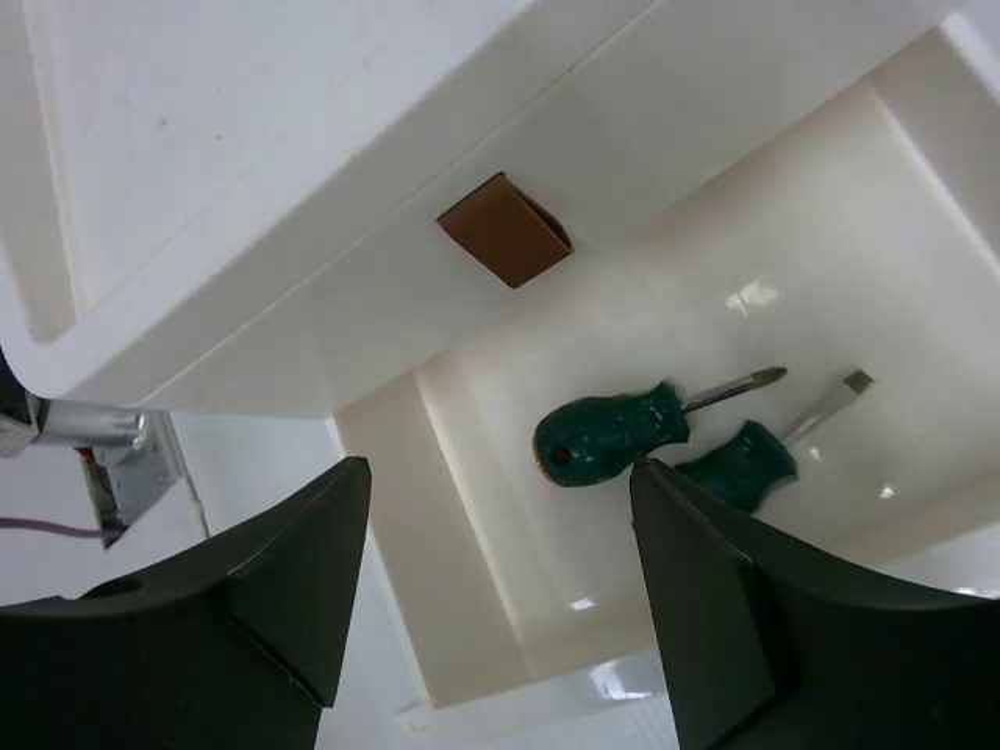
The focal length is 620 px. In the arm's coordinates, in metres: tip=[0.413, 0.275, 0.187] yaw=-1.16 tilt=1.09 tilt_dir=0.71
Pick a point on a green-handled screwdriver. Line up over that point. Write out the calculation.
Green-handled screwdriver: at (613, 436)
Going straight down, the gripper lands at: (623, 473)
Offset right in the picture ≈ -0.002 m
Offset up in the picture ≈ 0.014 m
Picture right, in the arm's axes = (cos(yaw), sin(yaw)) = (cos(-1.16), sin(-1.16)) = (0.399, -0.917)
Picture up, in the arm's axes = (-sin(yaw), cos(yaw)) = (0.917, 0.399)
Move = offset right × picture right + offset up × picture up = -0.002 × (0.399, -0.917) + 0.014 × (0.917, 0.399) = (0.012, 0.007) m
Target = tip + move = (0.413, 0.275) + (0.012, 0.007) = (0.425, 0.282) m
Length of the move = √(0.012² + 0.007²) = 0.014 m
Lined up before moving (within 0.02 m)? 0.014 < 0.02, so yes
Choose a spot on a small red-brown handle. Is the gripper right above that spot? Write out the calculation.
Small red-brown handle: at (503, 230)
Going straight down, the gripper lands at: (623, 473)
Offset right in the picture ≈ 0.004 m
Offset up in the picture ≈ 0.058 m
Picture right, in the arm's axes = (cos(yaw), sin(yaw)) = (cos(-1.16), sin(-1.16)) = (0.399, -0.917)
Picture up, in the arm's axes = (-sin(yaw), cos(yaw)) = (0.917, 0.399)
Move = offset right × picture right + offset up × picture up = 0.004 × (0.399, -0.917) + 0.058 × (0.917, 0.399) = (0.055, 0.019) m
Target = tip + move = (0.413, 0.275) + (0.055, 0.019) = (0.468, 0.294) m
Length of the move = √(0.055² + 0.019²) = 0.058 m
Lined up (within 0.02 m)? 0.058 ≥ 0.02, so no
